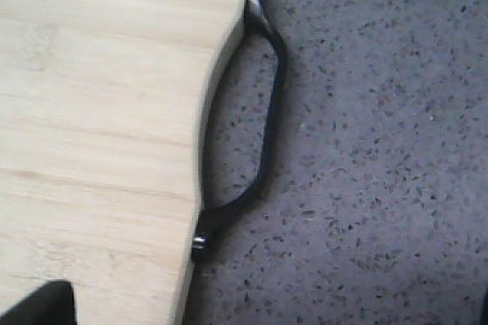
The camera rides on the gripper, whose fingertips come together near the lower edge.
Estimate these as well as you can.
**Left/right offset of the dark loop handle with respect to the end effector?**
left by 0.9 inches

